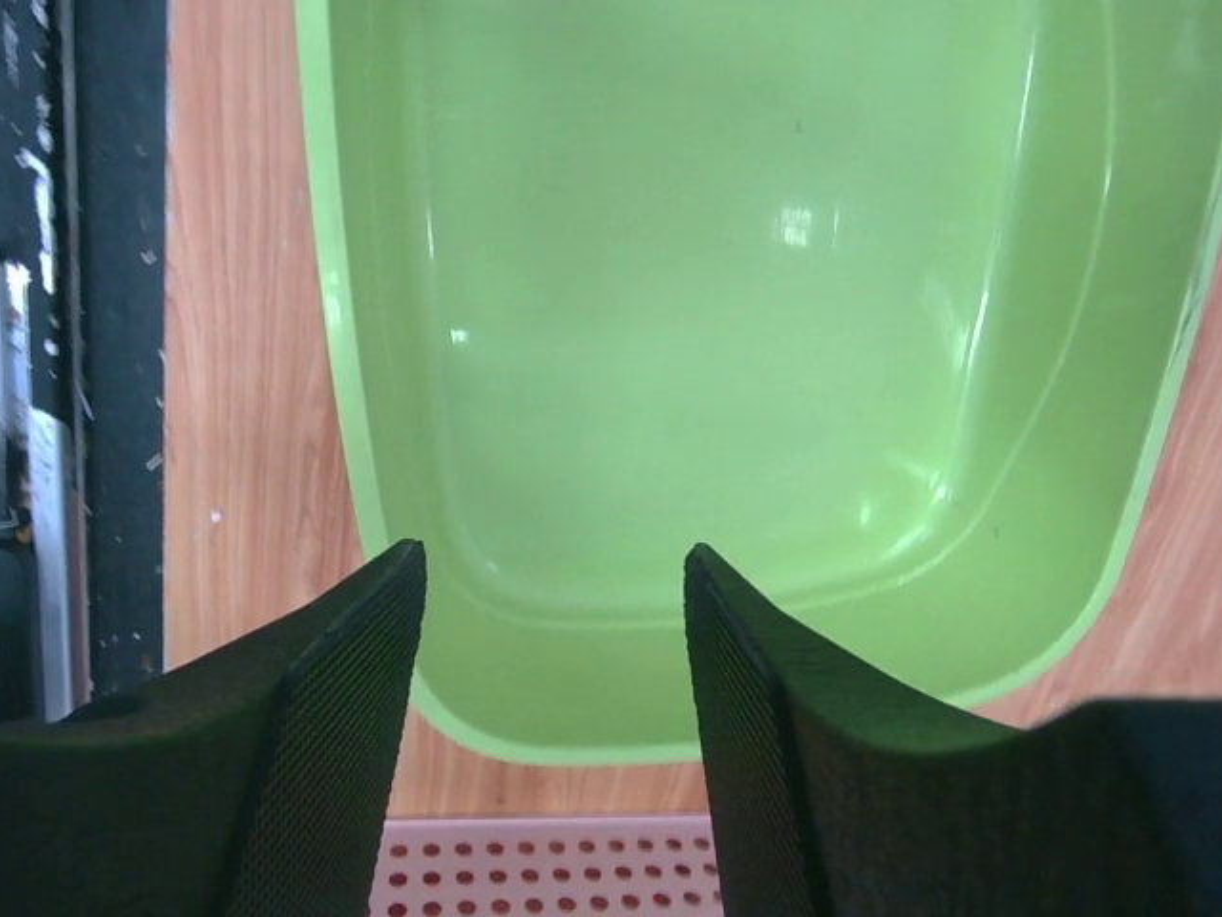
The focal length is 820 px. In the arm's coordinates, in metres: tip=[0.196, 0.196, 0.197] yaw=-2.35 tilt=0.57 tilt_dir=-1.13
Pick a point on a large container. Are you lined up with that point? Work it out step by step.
Large container: at (768, 256)
Where the gripper would land: (468, 352)
Offset right in the image ≈ 0.119 m
Offset up in the image ≈ 0.035 m
Image right, in the arm's axes = (cos(yaw), sin(yaw)) = (cos(-2.35), sin(-2.35)) = (-0.703, -0.711)
Image up, in the arm's axes = (-sin(yaw), cos(yaw)) = (0.711, -0.703)
Move = offset right × image right + offset up × image up = 0.119 × (-0.703, -0.711) + 0.035 × (0.711, -0.703) = (-0.059, -0.109) m
Goal = tip + move = (0.196, 0.196) + (-0.059, -0.109) = (0.137, 0.087) m
Distance to move = √((-0.059)² + (-0.109)²) = 0.124 m
Lined up (within 0.02 m)? 0.124 ≥ 0.02, so no
